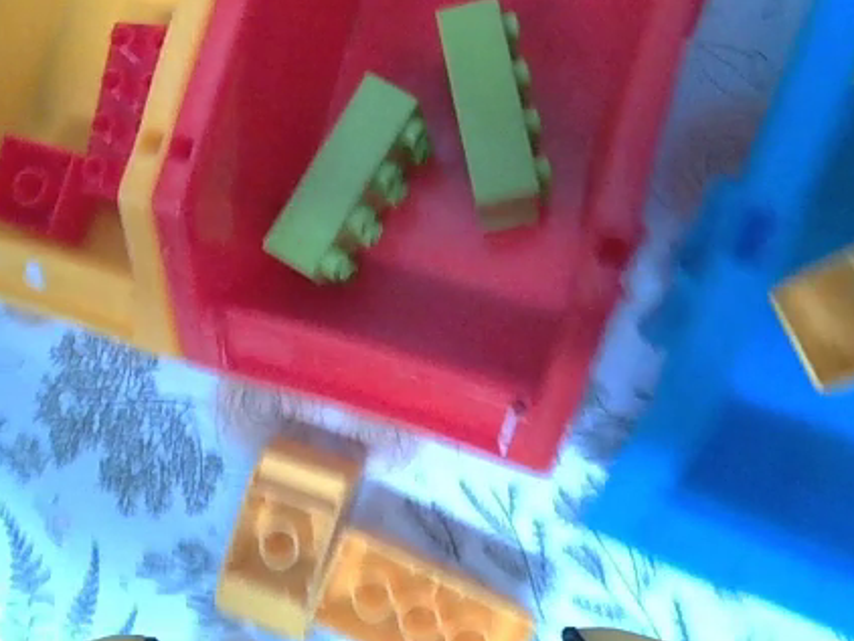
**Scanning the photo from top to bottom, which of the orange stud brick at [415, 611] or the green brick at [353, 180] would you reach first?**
The green brick

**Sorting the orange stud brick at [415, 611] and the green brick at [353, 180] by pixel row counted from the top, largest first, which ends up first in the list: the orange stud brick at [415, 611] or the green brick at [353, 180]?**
The orange stud brick

